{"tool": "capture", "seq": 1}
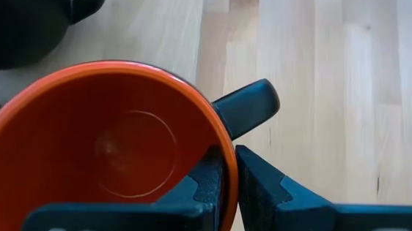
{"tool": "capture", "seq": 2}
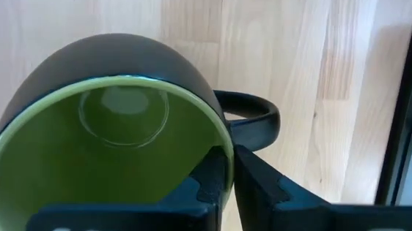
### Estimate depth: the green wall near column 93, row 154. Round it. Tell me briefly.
It's roughly 0.14m from the lens.

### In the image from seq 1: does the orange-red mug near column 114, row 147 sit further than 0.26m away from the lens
no

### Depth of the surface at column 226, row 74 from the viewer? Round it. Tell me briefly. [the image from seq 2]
It's roughly 0.19m from the lens.

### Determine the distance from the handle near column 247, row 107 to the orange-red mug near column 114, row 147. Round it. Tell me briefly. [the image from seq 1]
I get 0.08m.

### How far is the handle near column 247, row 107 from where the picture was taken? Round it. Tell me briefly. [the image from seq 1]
It's 0.12m away.

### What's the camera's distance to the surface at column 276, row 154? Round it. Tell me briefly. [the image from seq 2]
Approximately 0.22m.

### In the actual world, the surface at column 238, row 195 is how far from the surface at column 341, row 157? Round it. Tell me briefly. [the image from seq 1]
The distance is about 0.32m.

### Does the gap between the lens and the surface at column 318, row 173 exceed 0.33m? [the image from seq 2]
no

